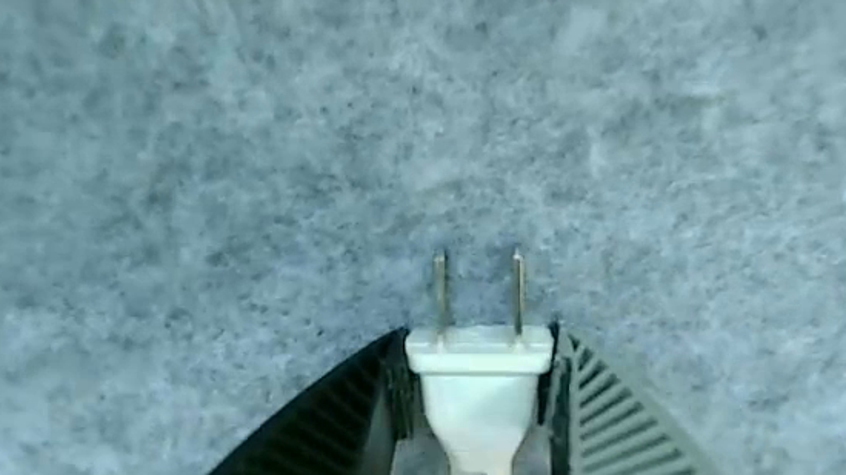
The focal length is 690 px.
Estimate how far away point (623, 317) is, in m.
0.117
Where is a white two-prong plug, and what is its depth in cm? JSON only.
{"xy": [477, 371], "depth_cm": 11.5}
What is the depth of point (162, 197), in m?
0.104
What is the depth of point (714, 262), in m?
0.112
